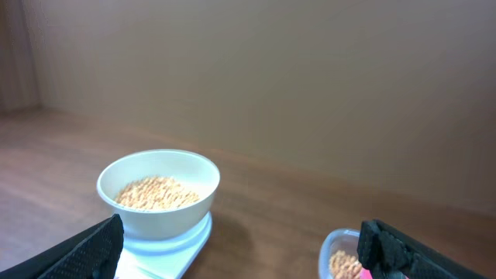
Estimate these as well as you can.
**check: width of the bowl at pixel (152, 225) < 60 millimeters?**
no

**Tell me the distance from the viewpoint to the scale at pixel (153, 259). Measure in millimeters. A rough figure will do.**
324 millimeters

